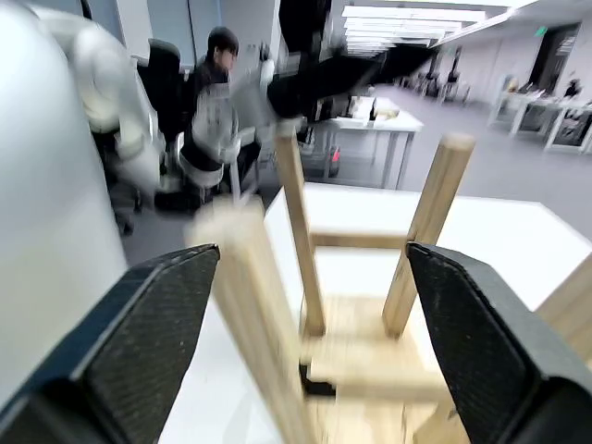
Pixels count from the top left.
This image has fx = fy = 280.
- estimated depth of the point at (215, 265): 0.100 metres
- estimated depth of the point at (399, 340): 0.360 metres
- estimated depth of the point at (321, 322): 0.357 metres
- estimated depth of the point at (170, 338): 0.070 metres
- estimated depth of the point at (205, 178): 0.360 metres
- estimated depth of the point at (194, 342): 0.084 metres
